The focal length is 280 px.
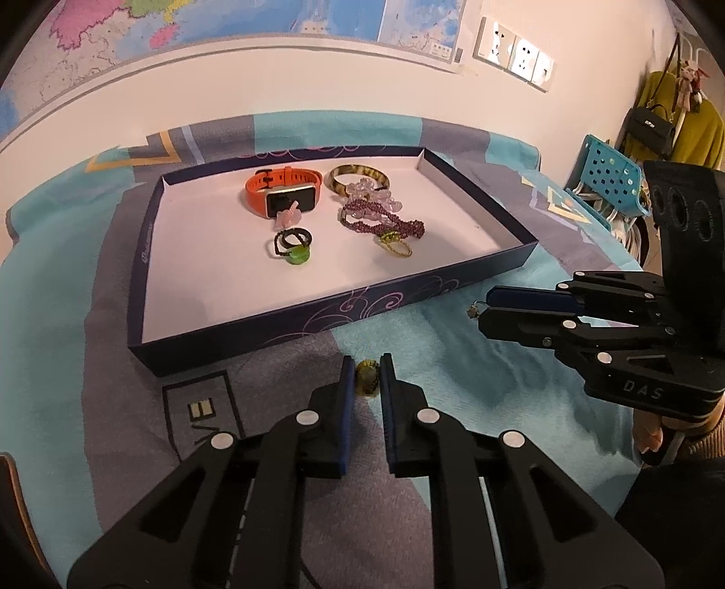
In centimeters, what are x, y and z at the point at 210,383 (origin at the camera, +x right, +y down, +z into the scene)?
(-7.9, 4.7, 12.2)

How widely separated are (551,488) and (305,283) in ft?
0.535

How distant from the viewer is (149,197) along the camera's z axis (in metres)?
0.208

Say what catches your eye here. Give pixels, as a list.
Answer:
- amber ring [366,379]

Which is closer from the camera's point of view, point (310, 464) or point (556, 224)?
point (310, 464)

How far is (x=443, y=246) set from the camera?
0.738 feet

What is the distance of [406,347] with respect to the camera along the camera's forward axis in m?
0.158

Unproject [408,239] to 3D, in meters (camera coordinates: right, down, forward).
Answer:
(0.035, -0.043, 0.222)

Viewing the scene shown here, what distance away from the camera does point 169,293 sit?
14.8cm

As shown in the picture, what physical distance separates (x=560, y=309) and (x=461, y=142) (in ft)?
1.344

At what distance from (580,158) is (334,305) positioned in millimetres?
978

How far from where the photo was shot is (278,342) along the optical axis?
14.3 centimetres

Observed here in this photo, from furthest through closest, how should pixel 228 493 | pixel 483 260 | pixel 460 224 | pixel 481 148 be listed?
pixel 481 148
pixel 460 224
pixel 483 260
pixel 228 493

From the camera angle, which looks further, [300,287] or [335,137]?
[335,137]

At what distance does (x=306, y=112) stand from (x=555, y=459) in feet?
1.418

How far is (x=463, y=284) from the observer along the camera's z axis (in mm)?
192

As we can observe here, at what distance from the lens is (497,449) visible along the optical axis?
66mm

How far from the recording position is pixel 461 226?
252 mm
